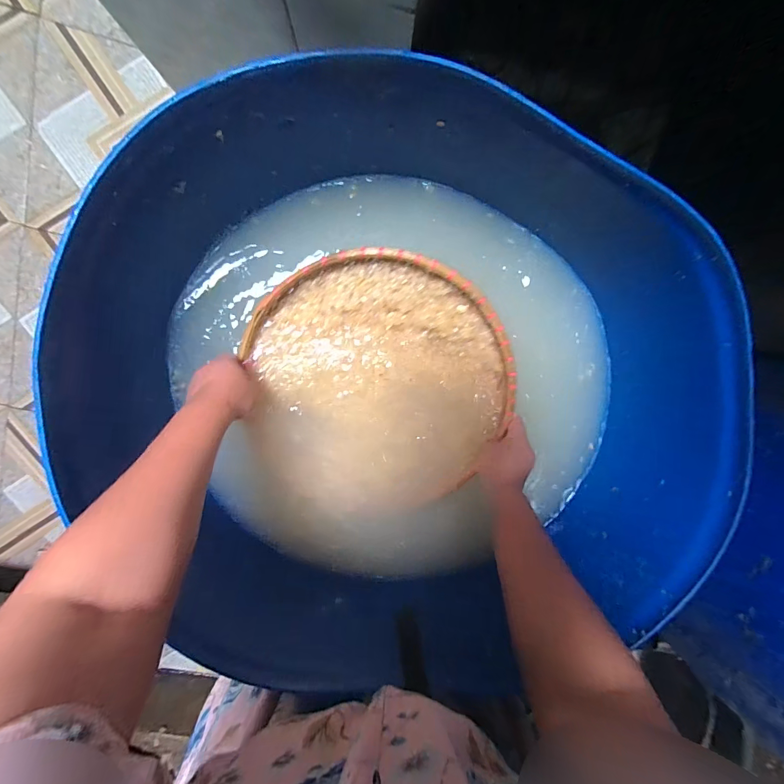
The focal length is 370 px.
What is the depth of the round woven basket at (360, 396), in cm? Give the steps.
Edges: (239, 359), (514, 359)
Real size ≈ 35.2 cm
Apparent size = 514 − 239 = 275 px
Depth = focal length × real size / apparent size = 370 × 35.2 / 275 = 47.4 cm
